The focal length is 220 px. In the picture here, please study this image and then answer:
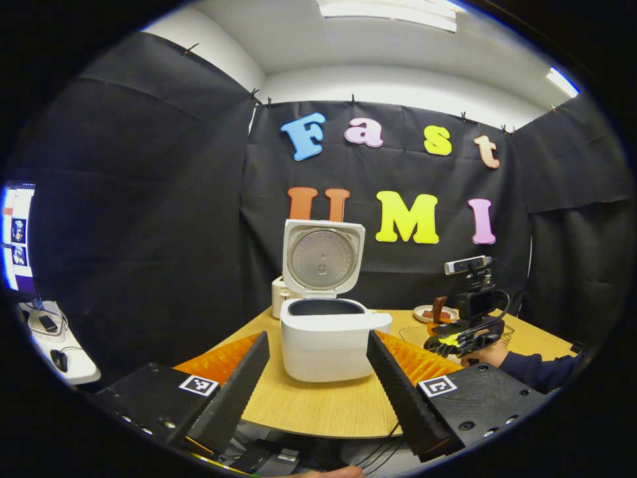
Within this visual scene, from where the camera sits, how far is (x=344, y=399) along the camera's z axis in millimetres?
286

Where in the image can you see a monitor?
(16, 236)

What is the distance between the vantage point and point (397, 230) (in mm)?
957

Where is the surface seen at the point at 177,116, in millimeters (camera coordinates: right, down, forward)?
(-580, -564, 570)

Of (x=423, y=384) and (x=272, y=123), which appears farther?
(x=272, y=123)

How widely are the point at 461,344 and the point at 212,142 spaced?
3.719 ft

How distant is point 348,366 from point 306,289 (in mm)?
283

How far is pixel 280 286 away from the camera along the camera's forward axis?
2.230 feet

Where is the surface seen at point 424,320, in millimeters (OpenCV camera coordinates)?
(395, 350, 669)

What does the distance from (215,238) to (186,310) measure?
1.242 ft

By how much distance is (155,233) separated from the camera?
0.59 meters

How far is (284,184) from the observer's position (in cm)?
101.6

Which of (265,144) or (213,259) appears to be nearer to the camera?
(213,259)

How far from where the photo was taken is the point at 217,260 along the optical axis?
86.2 cm

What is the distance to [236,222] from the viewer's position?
0.97m

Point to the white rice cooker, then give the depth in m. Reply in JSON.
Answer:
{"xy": [328, 335], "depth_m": 0.318}

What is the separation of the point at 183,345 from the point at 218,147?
100.4 centimetres

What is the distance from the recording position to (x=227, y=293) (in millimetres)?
901

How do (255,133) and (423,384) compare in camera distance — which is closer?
(423,384)
